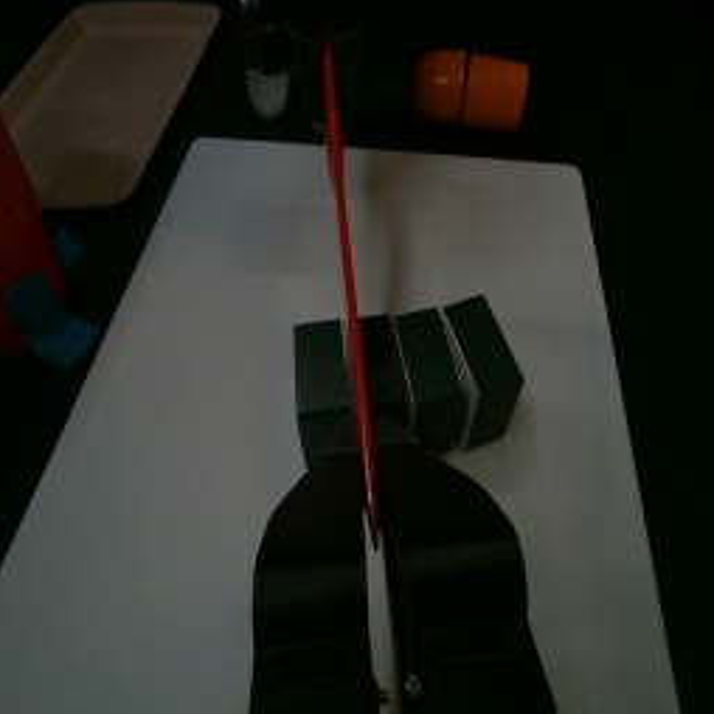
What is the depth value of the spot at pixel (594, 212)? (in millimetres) The camera is 259 millimetres from the spot at pixel (594, 212).
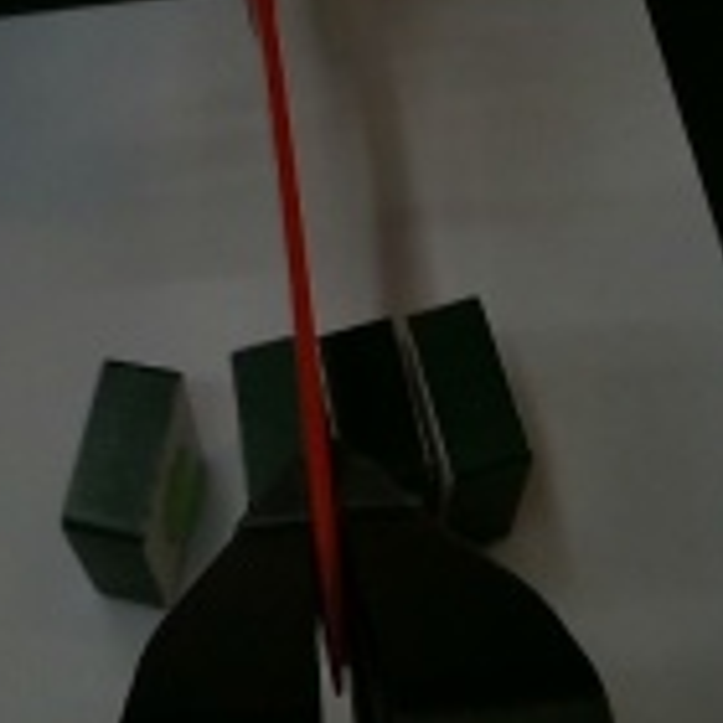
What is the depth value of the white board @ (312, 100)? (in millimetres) The camera is 273 millimetres from the white board @ (312, 100).
